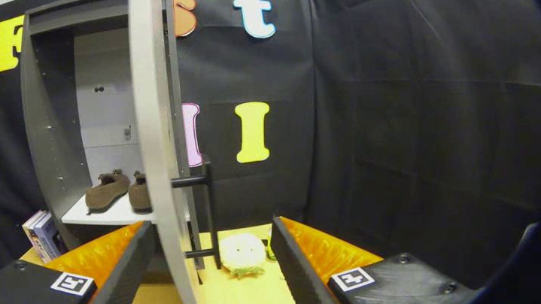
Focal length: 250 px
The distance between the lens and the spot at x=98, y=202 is 499 mm.
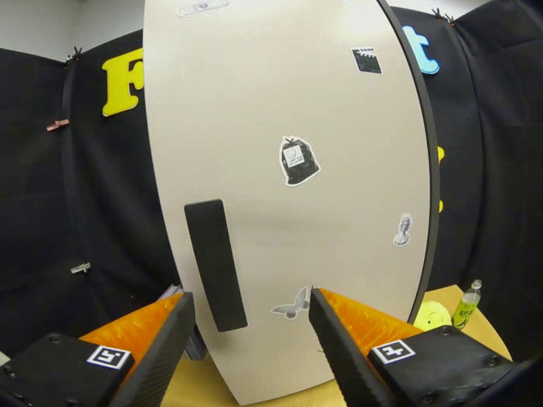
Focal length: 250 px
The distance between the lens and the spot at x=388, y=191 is 308 mm.
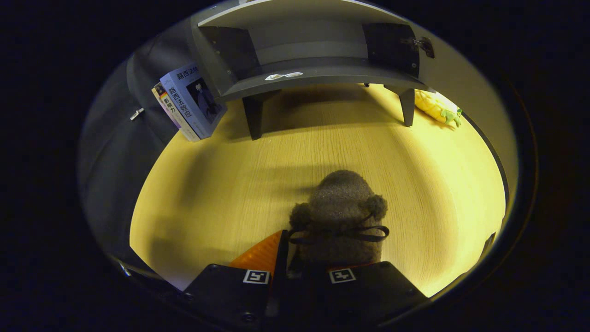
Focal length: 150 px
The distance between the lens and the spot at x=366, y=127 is 248 mm.
